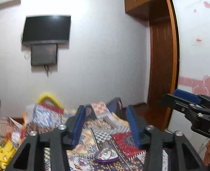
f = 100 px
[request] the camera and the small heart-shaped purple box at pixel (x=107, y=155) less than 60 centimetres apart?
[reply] Yes.
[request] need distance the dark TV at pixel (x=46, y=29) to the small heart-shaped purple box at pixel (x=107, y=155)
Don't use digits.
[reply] One hundred fifty-four centimetres.
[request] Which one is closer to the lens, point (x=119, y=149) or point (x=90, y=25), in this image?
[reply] Point (x=119, y=149).
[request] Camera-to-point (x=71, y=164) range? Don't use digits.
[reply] Thirty centimetres.
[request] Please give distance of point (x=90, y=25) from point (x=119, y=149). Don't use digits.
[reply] One hundred sixty-five centimetres.
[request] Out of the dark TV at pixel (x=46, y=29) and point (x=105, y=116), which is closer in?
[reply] Point (x=105, y=116).
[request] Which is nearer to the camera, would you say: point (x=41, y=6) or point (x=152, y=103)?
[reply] Point (x=41, y=6).
